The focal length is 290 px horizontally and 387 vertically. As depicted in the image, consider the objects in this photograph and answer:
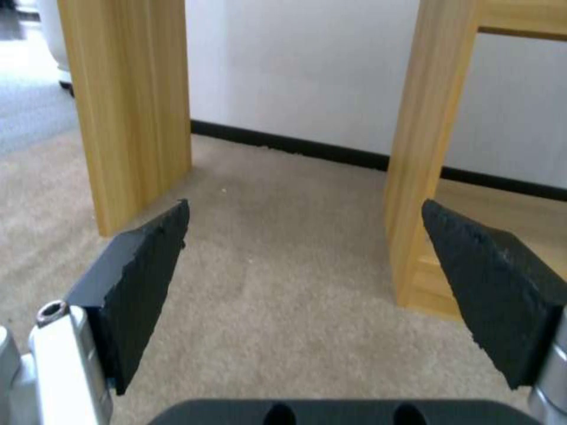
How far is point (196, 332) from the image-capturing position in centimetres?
48.5

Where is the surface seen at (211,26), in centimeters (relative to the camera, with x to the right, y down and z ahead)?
(-27.1, -53.0, 108.1)

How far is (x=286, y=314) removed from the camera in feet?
1.736

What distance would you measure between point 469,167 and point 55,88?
208.1 centimetres

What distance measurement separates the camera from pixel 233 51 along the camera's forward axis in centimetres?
109.0

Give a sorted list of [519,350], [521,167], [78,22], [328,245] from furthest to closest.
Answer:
[521,167] → [328,245] → [78,22] → [519,350]

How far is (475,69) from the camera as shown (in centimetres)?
91.6

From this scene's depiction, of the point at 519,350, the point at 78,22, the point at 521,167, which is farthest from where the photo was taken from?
the point at 521,167

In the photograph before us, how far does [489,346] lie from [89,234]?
0.767 m

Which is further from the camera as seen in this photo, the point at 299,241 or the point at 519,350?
the point at 299,241

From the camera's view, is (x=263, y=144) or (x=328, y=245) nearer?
(x=328, y=245)

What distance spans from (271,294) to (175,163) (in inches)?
19.77

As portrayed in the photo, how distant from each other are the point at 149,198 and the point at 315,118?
63.2cm

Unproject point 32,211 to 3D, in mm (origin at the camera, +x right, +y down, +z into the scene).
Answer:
(-619, -2, 703)

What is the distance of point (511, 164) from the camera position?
0.984 m

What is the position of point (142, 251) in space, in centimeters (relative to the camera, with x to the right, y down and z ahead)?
(-4.2, 0.9, 8.5)

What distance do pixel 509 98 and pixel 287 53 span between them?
75.1 centimetres

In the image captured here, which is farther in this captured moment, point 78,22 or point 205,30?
point 205,30

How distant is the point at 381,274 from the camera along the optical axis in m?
0.633

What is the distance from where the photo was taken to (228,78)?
1127 mm

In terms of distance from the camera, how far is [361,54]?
3.285ft

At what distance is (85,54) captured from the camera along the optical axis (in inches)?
20.93

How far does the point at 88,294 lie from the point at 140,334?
1.7 cm
